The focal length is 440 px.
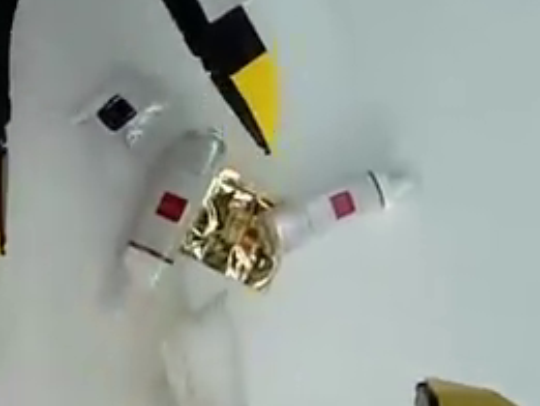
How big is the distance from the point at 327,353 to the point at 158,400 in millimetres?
116

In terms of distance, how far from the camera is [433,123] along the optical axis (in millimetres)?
348

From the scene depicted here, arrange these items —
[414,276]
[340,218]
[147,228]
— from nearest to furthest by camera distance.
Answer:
[147,228] → [340,218] → [414,276]

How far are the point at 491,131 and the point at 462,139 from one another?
0.041m

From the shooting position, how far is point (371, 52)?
34.7 cm

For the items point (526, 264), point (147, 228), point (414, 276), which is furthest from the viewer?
point (526, 264)

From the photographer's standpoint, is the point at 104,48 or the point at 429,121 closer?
the point at 104,48

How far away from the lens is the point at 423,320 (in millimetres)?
307

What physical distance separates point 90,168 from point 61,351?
12.1 cm

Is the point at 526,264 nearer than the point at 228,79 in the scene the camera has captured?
No

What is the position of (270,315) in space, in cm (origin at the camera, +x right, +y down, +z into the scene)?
(0.1, 7.3, 27.9)

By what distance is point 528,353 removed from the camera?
0.329m

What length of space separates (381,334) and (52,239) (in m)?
0.234

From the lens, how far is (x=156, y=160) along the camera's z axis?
0.283 metres

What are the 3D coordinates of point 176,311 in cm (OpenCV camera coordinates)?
(-5.8, 6.9, 26.6)

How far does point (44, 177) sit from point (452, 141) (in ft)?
1.047

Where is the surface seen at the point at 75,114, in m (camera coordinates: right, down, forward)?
(-0.132, -0.061, 0.275)

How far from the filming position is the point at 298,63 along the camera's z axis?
327 millimetres

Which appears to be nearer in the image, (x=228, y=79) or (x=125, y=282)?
(x=228, y=79)

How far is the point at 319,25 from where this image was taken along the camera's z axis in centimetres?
34.0

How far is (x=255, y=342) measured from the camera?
273mm

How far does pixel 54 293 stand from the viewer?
247mm

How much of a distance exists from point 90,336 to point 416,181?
0.858 ft
